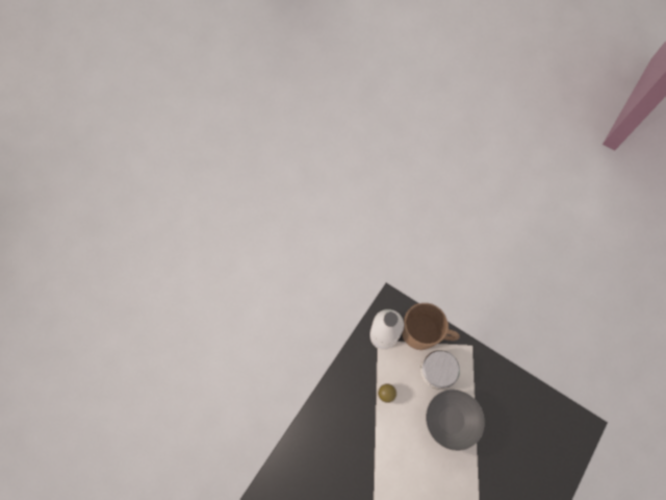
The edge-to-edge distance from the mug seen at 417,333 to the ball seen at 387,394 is 3.9 in.
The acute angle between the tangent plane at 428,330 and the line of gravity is 90 deg.
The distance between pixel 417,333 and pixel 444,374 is 4.4 in.
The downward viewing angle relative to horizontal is 69 deg.
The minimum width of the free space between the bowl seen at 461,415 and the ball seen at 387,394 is 2.7 in.
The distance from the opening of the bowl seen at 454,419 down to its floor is 1.3 in.
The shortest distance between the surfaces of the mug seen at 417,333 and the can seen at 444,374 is 0.3 in.
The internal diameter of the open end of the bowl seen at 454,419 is 4.9 in.
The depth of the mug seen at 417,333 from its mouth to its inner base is 3.2 in.
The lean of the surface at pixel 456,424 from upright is 90 deg.
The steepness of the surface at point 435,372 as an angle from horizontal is 0 deg.
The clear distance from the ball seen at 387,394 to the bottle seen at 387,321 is 3.1 in.
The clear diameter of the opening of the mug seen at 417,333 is 3.5 in.
